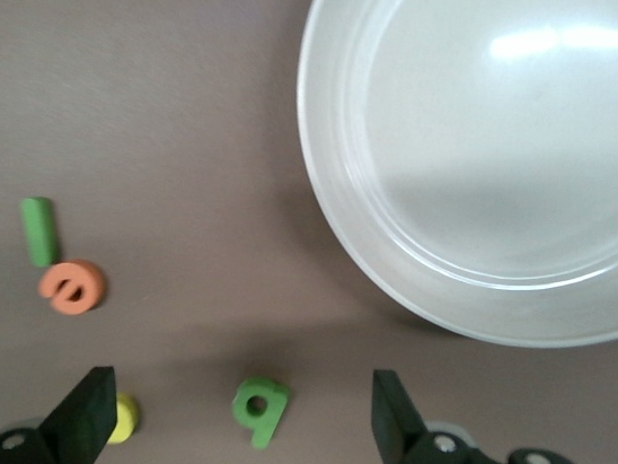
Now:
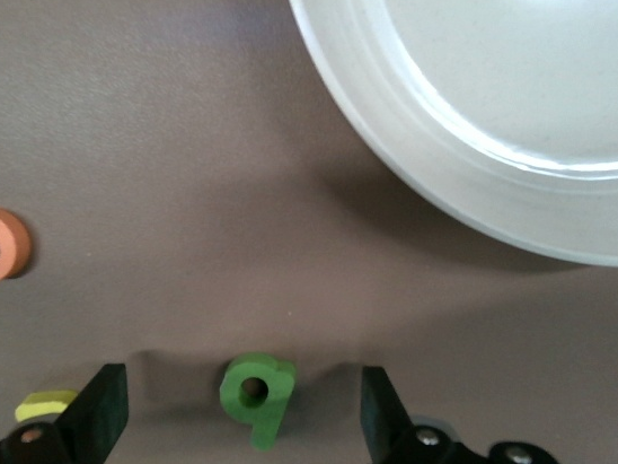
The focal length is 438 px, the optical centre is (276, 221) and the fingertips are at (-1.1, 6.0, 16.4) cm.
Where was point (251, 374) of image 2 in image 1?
[256, 393]
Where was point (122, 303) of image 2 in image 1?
[165, 334]
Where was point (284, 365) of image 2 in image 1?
[281, 388]
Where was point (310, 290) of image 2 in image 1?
[304, 336]
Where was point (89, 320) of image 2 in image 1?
[141, 344]
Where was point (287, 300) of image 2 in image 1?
[286, 342]
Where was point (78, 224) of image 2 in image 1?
[140, 276]
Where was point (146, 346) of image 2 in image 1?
[179, 366]
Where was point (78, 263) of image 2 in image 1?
[137, 303]
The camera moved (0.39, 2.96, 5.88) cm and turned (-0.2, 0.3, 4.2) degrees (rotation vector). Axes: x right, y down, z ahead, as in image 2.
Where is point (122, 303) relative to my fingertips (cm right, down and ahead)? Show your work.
Same point in image 1: (165, 334)
Lens distortion: small
With the camera's turn undone = (165, 334) rotated by (0.2, -0.3, -4.2) degrees = (171, 340)
Disparity in x = 171 − 122 = 49 px
Pixels from centre = 171 − 276 = -105 px
Depth = (focal length × move right − pixels from centre × move ahead) ÷ disparity = (438 × 0.39 − (-105) × 5.88) ÷ 49 = (170.82 − (-617.4)) ÷ 49 = 788.22 ÷ 49 = 16.1 cm
Right of the camera = (x − centre x) × depth ÷ focal length = (122 − 276) × 16.1 ÷ 438 = -5.7 cm
Down from the camera = (y − centre y) × depth ÷ focal length = (303 − 221) × 16.1 ÷ 438 = 3.0 cm
From the fingertips = (right, down, depth) − fingertips = (-5.7, 3.0, 16.1) − (-1.1, 6.0, 16.4) = (-4.6, -3.0, -0.3) cm
Between the fingers? no
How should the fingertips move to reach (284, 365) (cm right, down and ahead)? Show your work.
Same point in image 1: (281, 388)
Lens distortion: small
With the camera's turn undone = (281, 388) rotated by (0.2, -0.3, -4.2) degrees = (291, 386)
Disparity in y = 386 − 365 = 21 px
Pixels from centre = 386 − 221 = 165 px
Depth = (focal length × move down − pixels from centre × move ahead) ÷ disparity = (438 × 2.96 − 165 × 5.88) ÷ 21 = (1296.48 − 970.2) ÷ 21 = 326.28 ÷ 21 = 15.5 cm
Right of the camera = (x − centre x) × depth ÷ focal length = (284 − 276) × 15.5 ÷ 438 = 0.3 cm
Down from the camera = (y − centre y) × depth ÷ focal length = (365 − 221) × 15.5 ÷ 438 = 5.1 cm
From the fingertips = (right, down, depth) − fingertips = (0.3, 5.1, 15.5) − (-1.1, 6.0, 16.4) = (1.4, -0.9, -0.9) cm
Between the fingers? yes
